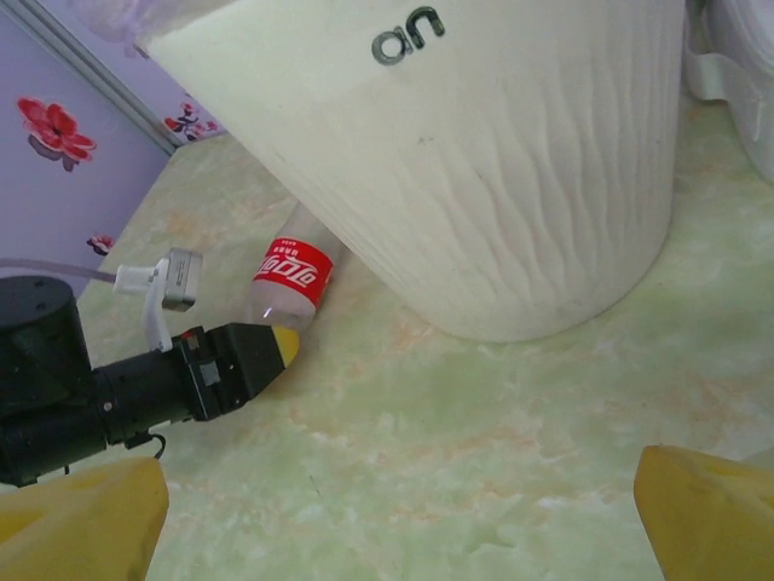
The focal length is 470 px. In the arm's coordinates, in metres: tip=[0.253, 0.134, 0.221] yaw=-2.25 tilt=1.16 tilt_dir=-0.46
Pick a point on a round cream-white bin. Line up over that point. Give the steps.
Round cream-white bin: pixel (509, 170)
Where the gripper would land: below the picture
Error right in the picture ≈ 0.032 m
Error up in the picture ≈ 0.136 m
Picture right, in the arm's axes = (cos(yaw), sin(yaw)) = (cos(-2.25), sin(-2.25)) = (-0.628, -0.778)
Picture up, in the arm's axes = (-sin(yaw), cos(yaw)) = (0.778, -0.628)
Move = error right × picture right + error up × picture up = 0.032 × (-0.628, -0.778) + 0.136 × (0.778, -0.628) = (0.086, -0.110) m
New position = tip + move = (0.253, 0.134) + (0.086, -0.110) = (0.339, 0.024) m
Length of the move = √(0.086² + (-0.110)²) = 0.140 m
Lined up to begin with (within 0.02 m)? 0.140 ≥ 0.02, so no
